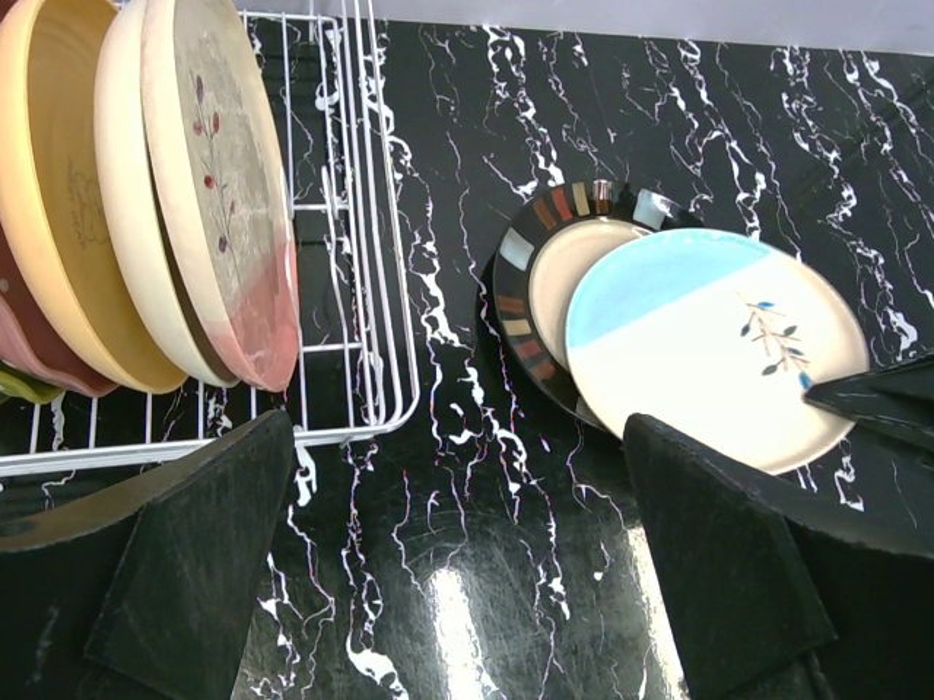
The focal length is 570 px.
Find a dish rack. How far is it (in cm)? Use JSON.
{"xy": [355, 382], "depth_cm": 39.7}
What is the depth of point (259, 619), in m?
0.334
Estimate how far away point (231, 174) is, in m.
0.252
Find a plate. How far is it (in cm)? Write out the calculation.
Pixel: (702, 328)
Edges: (569, 308), (844, 376)
Span in pixels = √((844 - 569)² + (376 - 308)²) = 283 px
Real span ≈ 19.5 cm
Depth = focal length · real span / span in pixels = 570 · 19.5 / 283 = 39.3 cm
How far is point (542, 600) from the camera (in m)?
0.374
